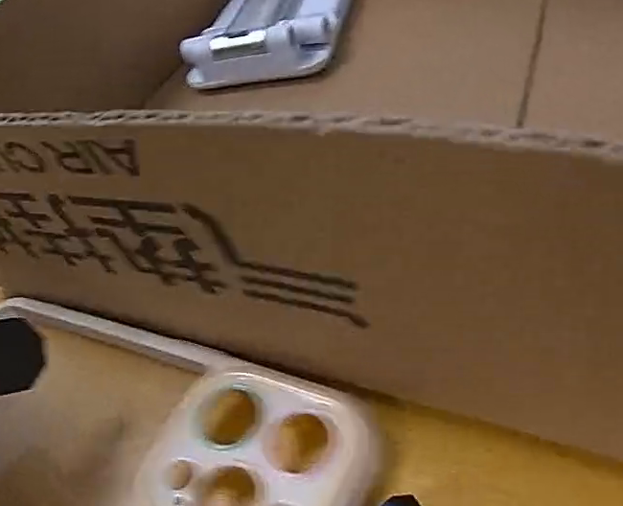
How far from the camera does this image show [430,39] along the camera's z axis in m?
0.236

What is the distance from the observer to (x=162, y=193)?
0.344ft

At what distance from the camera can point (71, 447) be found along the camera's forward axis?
146mm

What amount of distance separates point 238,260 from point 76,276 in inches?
2.60

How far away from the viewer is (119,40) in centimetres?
24.4

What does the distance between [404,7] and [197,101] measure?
4.32 inches

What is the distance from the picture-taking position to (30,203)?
0.130 m

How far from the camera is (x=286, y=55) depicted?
0.728 ft

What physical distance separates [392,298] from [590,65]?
0.161 metres

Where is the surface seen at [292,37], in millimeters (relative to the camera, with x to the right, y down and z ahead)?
(-4, -86, 225)

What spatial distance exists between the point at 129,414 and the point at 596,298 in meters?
0.121

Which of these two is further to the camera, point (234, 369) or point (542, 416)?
point (234, 369)

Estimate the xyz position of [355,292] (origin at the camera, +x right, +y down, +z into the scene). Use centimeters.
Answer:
(0.8, 0.7, 10.5)

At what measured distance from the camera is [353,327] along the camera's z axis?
11.4 centimetres

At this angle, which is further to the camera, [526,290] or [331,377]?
[331,377]

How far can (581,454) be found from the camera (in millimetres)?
116

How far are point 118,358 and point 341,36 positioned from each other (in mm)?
174

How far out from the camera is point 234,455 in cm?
12.3

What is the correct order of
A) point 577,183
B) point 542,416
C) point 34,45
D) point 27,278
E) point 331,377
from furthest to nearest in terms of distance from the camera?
1. point 34,45
2. point 27,278
3. point 331,377
4. point 542,416
5. point 577,183

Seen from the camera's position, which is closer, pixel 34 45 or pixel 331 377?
pixel 331 377

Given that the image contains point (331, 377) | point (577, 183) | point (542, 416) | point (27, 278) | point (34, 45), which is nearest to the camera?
point (577, 183)

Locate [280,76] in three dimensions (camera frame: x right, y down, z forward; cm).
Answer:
(-1.0, -7.1, 23.0)

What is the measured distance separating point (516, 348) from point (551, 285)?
0.019 meters
